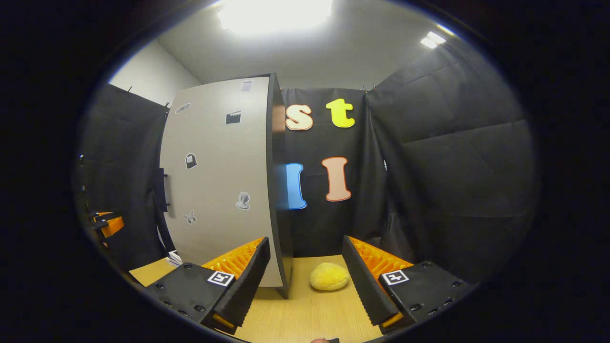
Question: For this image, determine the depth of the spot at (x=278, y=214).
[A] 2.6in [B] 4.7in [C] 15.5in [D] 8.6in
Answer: [C] 15.5in

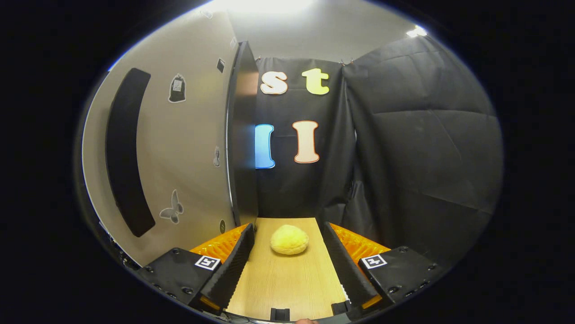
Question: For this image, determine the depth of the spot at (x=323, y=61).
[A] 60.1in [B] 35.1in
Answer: [B] 35.1in

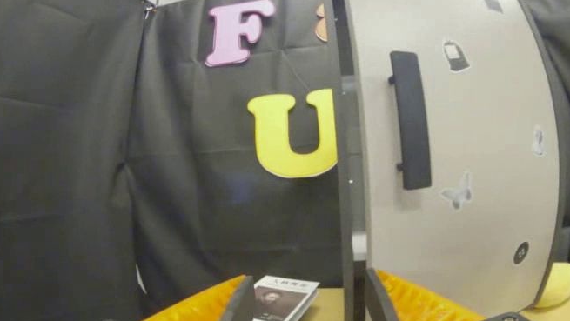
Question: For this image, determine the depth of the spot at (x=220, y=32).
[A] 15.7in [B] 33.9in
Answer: [B] 33.9in

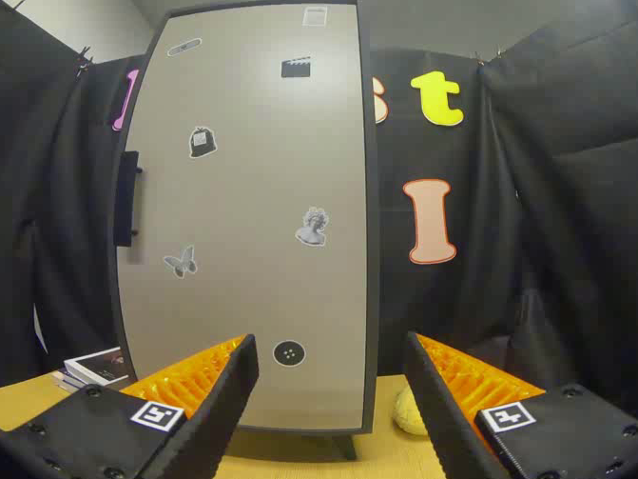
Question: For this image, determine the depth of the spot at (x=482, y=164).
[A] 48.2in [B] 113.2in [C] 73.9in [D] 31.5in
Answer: [D] 31.5in

